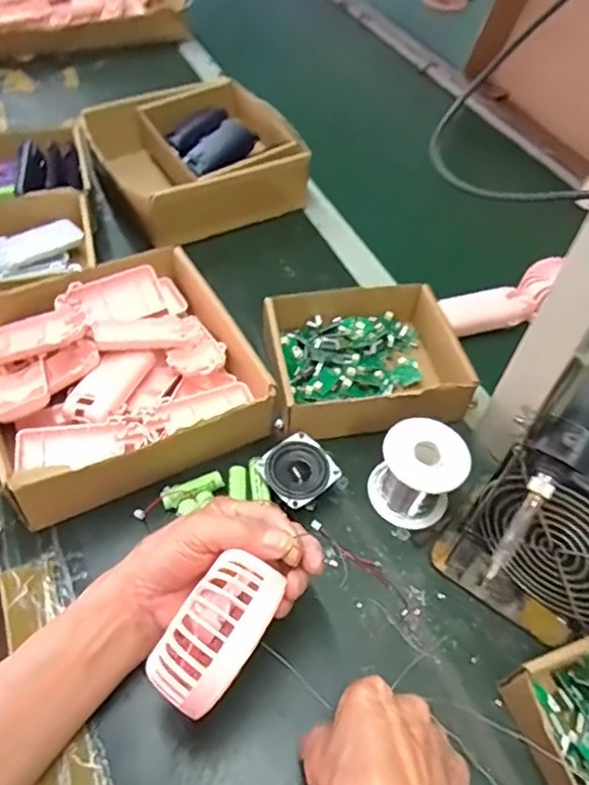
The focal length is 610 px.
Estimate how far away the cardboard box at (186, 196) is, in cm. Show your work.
Edges: (105, 190), (298, 133)
Actual size ≈ 24.7 cm
Size in the image = √((298 − 105)² + (190 − 133)²) = 201 px
Distance = focal length × actual size ÷ size in the image = 610 × 24.7 ÷ 201 = 75.0 cm
